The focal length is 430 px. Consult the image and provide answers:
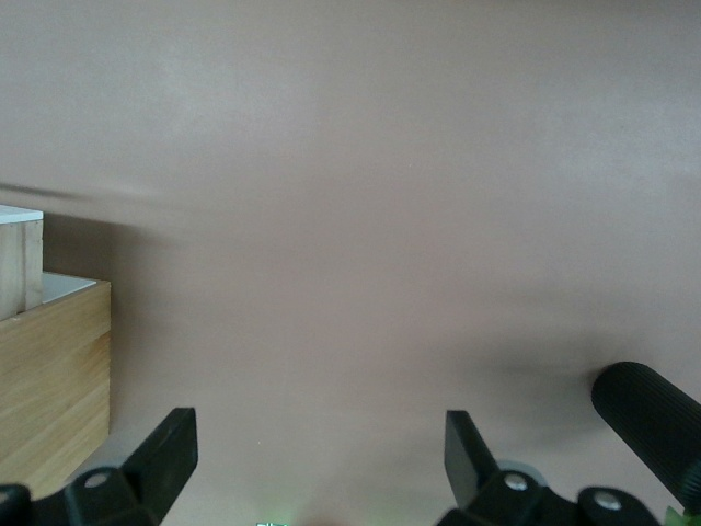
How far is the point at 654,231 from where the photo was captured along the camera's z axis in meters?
0.542

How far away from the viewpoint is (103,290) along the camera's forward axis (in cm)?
58.9

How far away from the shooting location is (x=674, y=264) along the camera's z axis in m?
0.550

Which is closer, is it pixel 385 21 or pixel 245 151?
pixel 385 21

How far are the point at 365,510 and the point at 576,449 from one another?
33.2 centimetres

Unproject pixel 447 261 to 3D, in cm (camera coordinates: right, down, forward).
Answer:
(12.6, -0.4, 56.6)

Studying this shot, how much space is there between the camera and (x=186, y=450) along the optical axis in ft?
0.479

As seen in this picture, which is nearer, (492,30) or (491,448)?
(492,30)

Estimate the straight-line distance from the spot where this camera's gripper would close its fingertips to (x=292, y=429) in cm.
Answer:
51.4

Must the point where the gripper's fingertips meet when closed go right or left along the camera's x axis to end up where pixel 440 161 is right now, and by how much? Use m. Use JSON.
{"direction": "right", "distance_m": 0.122}

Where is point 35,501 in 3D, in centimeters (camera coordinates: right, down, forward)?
(-7.8, 5.8, 10.4)

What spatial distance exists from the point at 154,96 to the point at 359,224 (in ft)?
1.016

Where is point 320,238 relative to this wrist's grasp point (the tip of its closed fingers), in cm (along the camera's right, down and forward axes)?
(-3.3, -9.5, 40.5)

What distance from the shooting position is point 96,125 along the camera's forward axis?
55.3 centimetres

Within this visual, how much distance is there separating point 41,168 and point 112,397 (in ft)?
1.133

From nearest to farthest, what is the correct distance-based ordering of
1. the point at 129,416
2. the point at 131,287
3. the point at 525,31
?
the point at 525,31 < the point at 131,287 < the point at 129,416

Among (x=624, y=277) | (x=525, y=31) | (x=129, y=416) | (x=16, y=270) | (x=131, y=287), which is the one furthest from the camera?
(x=129, y=416)

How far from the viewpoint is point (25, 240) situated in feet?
1.451

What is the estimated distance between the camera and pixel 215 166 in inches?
21.85

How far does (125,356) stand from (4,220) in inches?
10.89

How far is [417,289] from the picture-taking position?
1.893 ft

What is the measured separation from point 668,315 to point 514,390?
228mm

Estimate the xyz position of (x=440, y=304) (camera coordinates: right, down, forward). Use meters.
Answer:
(0.120, 0.054, 0.579)

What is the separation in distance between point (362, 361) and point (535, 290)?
25.6cm

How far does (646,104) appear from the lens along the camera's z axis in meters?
0.509

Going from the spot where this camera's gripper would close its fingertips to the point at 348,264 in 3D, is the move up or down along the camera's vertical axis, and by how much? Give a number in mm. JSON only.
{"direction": "up", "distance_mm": 60}
